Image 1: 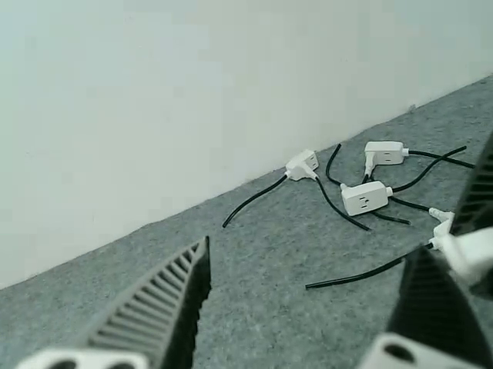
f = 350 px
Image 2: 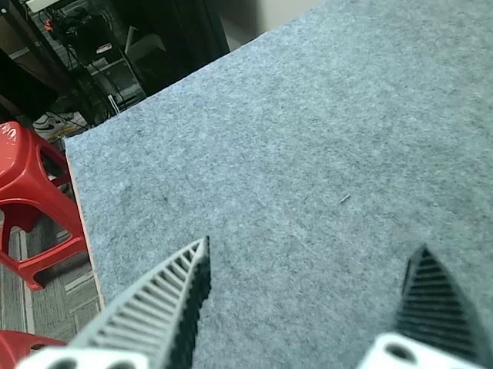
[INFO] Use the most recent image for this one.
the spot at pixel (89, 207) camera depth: 33.4 cm
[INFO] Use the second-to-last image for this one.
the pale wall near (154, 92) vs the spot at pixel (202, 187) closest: the pale wall near (154, 92)
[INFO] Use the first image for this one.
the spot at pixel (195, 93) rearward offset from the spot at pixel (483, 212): 38.4 cm
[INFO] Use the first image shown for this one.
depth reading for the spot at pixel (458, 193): 38.7 cm
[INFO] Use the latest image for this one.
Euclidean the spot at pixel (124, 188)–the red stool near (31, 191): 80.6 cm
